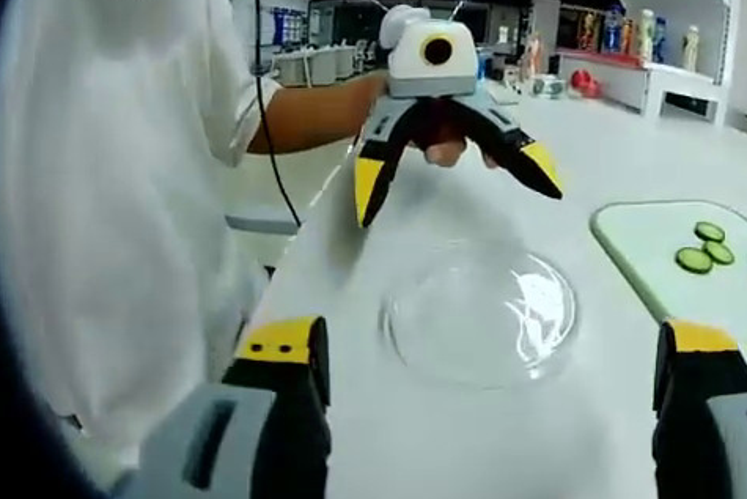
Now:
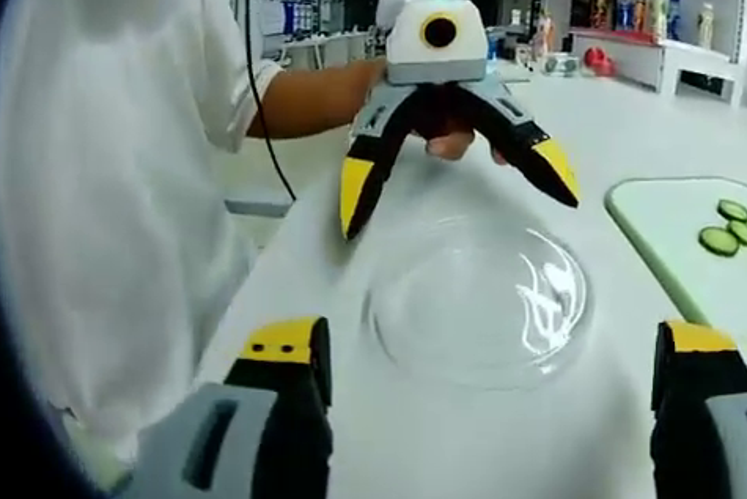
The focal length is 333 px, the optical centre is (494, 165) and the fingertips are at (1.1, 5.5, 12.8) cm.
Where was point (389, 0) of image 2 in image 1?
[391, 23]
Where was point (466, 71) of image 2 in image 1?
[459, 86]
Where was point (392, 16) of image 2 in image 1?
[394, 37]
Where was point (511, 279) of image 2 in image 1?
[505, 294]
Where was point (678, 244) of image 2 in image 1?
[656, 264]
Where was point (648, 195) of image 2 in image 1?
[631, 219]
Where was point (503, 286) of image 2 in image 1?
[498, 300]
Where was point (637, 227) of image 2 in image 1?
[620, 248]
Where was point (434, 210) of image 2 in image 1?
[430, 221]
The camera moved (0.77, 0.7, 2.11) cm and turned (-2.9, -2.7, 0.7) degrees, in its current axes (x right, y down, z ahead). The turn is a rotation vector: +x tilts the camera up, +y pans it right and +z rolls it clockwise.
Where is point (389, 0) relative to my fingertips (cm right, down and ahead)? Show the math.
Same point in image 1: (391, 23)
Lens distortion: too large to triangulate
Depth ~ 22.0 cm
Right of the camera ~ -7.9 cm
Down from the camera ~ -12.5 cm
From the fingertips = (right, down, depth) - fingertips = (-7.9, -12.5, 22.0) - (1.1, 5.5, 12.8) = (-9.0, -18.0, 9.2) cm
Between the fingers? no
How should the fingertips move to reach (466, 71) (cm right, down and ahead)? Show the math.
Same point in image 1: (459, 86)
Lens distortion: too large to triangulate
Depth ~ 24.2 cm
Right of the camera ~ -2.1 cm
Down from the camera ~ -7.1 cm
From the fingertips = (right, down, depth) - fingertips = (-2.1, -7.1, 24.2) - (1.1, 5.5, 12.8) = (-3.2, -12.6, 11.4) cm
Between the fingers? no
